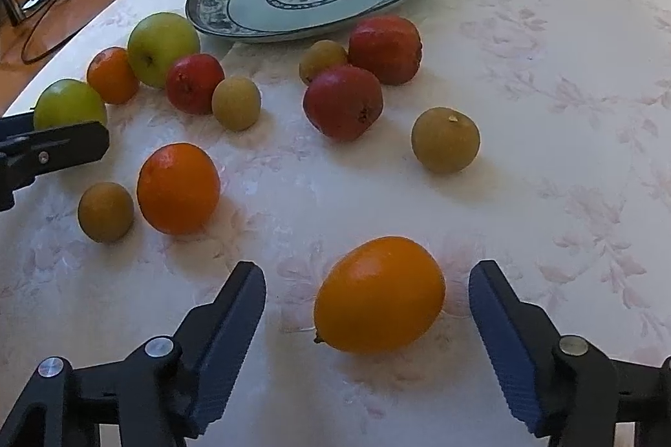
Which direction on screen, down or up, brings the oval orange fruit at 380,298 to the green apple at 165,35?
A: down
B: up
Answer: B
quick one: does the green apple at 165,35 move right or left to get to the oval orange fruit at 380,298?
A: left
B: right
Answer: B
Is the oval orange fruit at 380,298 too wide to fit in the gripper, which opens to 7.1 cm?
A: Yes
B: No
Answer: B
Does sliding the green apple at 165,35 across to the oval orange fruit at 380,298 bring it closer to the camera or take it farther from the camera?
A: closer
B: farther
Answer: A
